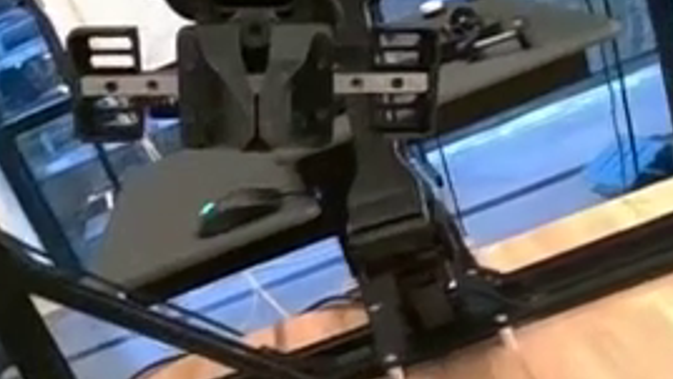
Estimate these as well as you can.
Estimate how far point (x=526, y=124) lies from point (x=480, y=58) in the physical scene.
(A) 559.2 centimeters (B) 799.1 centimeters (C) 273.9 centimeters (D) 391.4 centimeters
(C)
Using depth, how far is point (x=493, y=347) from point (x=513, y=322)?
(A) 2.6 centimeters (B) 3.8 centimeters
(B)
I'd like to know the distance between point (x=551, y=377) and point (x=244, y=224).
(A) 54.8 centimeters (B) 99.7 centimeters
(A)
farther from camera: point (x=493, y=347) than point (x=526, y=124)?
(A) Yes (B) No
(B)
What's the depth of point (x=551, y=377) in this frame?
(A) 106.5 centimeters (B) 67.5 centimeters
(B)
